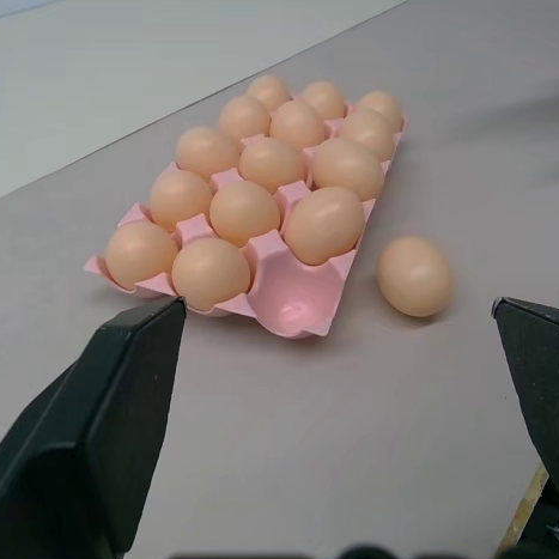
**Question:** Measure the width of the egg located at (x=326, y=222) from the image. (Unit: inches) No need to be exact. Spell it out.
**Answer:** two inches

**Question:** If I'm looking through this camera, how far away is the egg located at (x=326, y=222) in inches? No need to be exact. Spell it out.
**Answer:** ten inches

